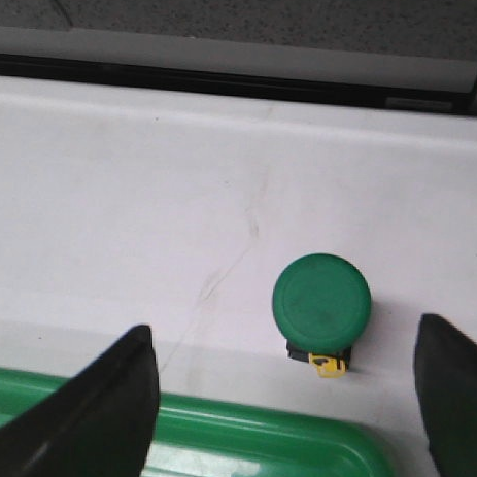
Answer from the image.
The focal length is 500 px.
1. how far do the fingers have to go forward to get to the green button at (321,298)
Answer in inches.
About 2.5 in.
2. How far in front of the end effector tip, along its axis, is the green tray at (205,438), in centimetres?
About 8.0 cm.
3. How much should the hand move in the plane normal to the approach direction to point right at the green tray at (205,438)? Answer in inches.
1.4 in to the left, 3.9 in down.
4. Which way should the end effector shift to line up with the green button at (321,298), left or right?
Right.
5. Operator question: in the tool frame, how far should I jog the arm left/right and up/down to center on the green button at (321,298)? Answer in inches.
0.5 in to the right, 0.8 in down.
